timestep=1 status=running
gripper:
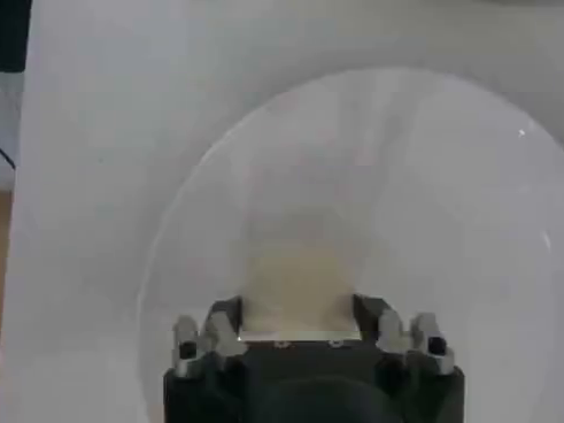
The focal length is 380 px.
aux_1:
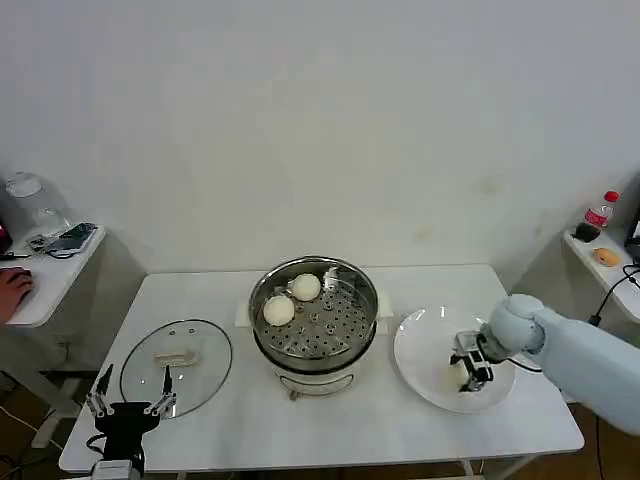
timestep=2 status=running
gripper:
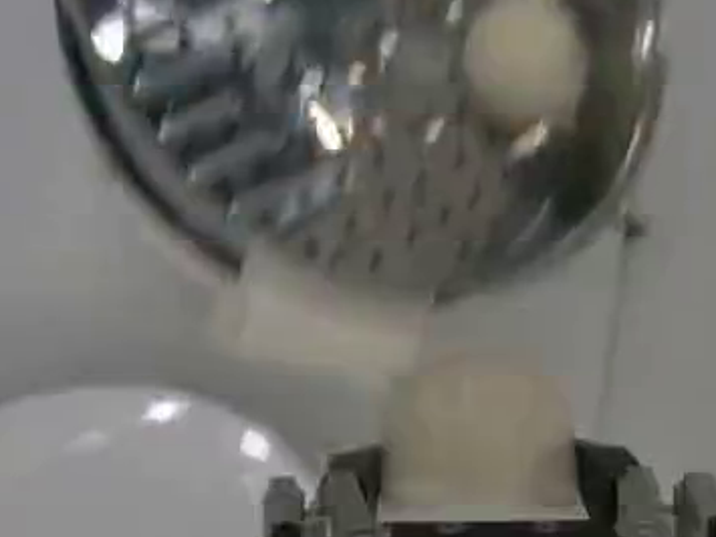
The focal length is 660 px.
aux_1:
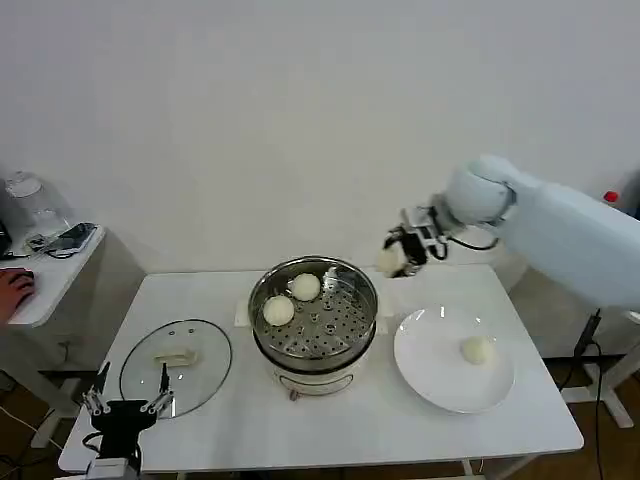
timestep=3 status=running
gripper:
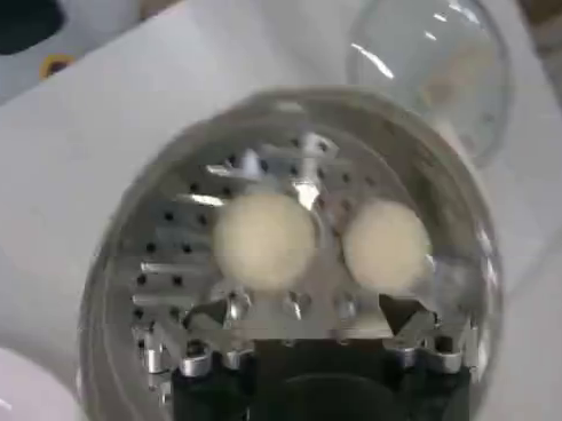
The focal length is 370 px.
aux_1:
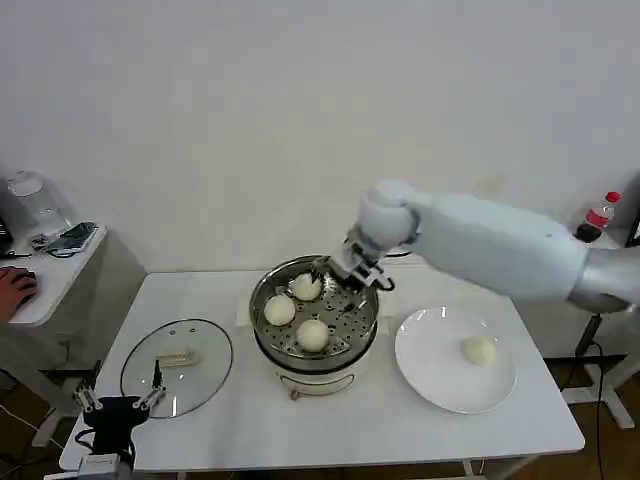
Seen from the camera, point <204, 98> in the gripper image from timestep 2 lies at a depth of 34.2 cm.
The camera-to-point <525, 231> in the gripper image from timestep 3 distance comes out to 57.7 cm.
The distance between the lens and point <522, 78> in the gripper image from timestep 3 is 57.6 cm.
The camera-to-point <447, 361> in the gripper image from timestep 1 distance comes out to 12.6 cm.
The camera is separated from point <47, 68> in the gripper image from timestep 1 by 21.8 cm.
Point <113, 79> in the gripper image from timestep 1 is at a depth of 22.3 cm.
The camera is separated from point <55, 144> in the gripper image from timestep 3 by 36.8 cm.
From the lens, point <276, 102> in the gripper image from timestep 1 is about 22.3 cm away.
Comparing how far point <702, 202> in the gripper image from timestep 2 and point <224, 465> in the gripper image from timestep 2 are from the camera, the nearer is point <224, 465> in the gripper image from timestep 2.
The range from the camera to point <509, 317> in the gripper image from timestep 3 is 56.4 cm.
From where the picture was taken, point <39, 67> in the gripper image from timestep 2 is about 45.2 cm away.
